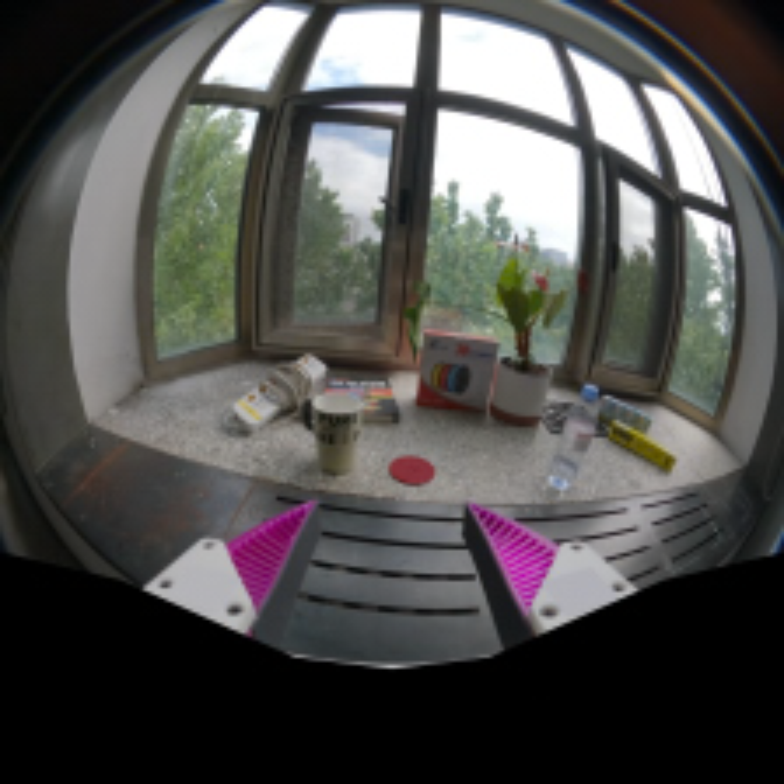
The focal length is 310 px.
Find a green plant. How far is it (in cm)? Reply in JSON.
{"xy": [523, 295], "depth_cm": 67.8}
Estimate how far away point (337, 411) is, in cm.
57.1
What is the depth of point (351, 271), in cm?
106.9
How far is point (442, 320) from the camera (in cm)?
113.2
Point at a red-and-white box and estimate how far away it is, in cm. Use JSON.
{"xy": [456, 372], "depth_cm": 82.9}
